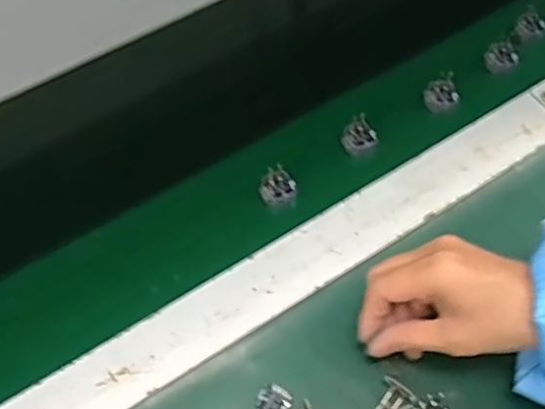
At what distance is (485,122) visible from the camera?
51.7cm

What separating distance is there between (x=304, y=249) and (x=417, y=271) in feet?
0.385

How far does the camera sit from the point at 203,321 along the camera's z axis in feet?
1.459

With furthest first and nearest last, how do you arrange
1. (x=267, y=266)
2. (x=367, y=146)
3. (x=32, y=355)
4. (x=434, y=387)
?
(x=32, y=355)
(x=367, y=146)
(x=267, y=266)
(x=434, y=387)

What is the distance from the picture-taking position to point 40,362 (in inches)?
24.71

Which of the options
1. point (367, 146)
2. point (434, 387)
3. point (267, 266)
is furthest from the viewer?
point (367, 146)

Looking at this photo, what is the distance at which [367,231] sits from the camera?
0.483m

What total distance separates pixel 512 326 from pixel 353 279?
0.416ft

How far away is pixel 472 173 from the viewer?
500 millimetres

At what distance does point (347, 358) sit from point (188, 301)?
12.1cm

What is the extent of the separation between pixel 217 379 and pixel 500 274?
20.3 cm

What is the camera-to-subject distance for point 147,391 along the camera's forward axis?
0.424 m

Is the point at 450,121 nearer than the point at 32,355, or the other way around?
the point at 450,121

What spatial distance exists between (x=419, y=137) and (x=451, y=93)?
49 mm

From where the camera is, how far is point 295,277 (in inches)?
18.22

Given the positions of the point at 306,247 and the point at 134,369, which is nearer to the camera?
the point at 134,369

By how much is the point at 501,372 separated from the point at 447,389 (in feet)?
0.124

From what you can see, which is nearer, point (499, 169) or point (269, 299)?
point (269, 299)

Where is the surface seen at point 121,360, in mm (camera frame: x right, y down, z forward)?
(-106, 109, 431)

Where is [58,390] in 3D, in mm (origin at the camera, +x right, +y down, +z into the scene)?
(-147, 128, 422)

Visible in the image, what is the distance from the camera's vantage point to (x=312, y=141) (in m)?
0.532

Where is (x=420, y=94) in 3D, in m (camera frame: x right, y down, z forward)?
(0.131, -0.096, 0.551)

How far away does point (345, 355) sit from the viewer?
43.1 centimetres
